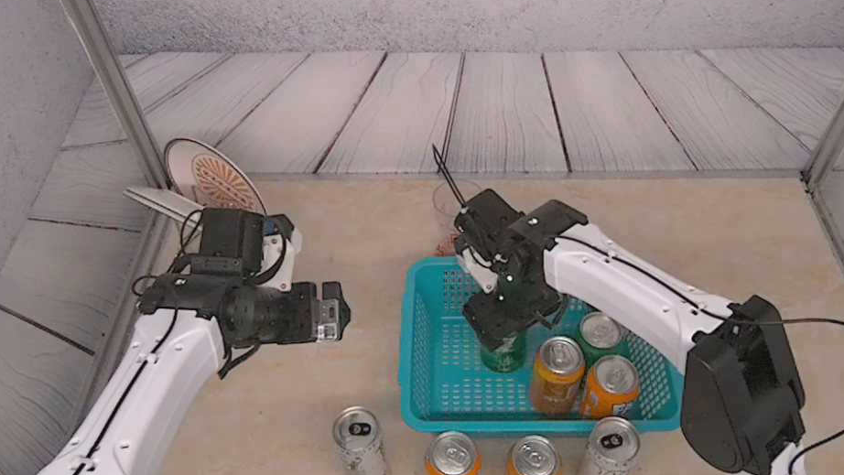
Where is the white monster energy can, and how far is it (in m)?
(609, 458), 0.762 m
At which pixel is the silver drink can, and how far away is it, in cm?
(357, 430), 77.8 cm
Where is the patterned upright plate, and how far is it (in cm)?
(196, 171), 105.9 cm
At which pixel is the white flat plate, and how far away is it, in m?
(163, 204), 0.920 m
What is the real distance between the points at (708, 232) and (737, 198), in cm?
9.8
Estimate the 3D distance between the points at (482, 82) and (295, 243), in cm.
46.3
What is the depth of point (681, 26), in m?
1.044
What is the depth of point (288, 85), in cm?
112.3
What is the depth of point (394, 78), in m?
1.109
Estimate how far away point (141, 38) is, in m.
1.062
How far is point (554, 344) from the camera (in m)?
0.879
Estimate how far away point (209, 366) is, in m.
0.571
